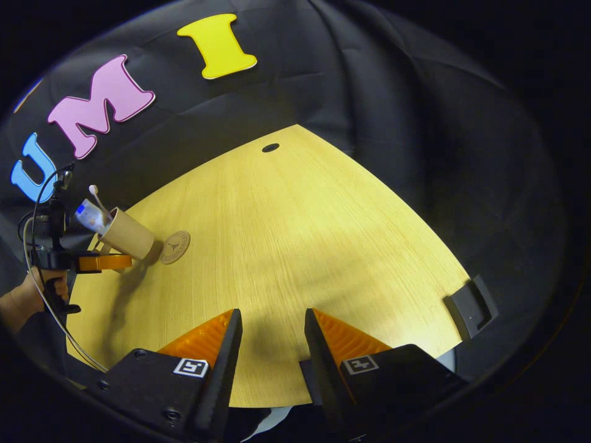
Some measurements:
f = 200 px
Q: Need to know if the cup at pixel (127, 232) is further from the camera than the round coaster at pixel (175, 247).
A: no
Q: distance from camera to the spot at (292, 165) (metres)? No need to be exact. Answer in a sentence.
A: From the lens, the spot at (292, 165) is about 0.42 m away.
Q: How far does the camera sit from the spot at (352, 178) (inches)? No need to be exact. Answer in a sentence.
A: The depth of the spot at (352, 178) is 13 in.
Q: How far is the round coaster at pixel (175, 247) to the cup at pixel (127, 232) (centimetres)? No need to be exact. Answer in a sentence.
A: distance from the round coaster at pixel (175, 247) to the cup at pixel (127, 232) is roughly 11 cm
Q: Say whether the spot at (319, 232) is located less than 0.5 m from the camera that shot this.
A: yes
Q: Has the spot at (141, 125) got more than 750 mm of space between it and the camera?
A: no
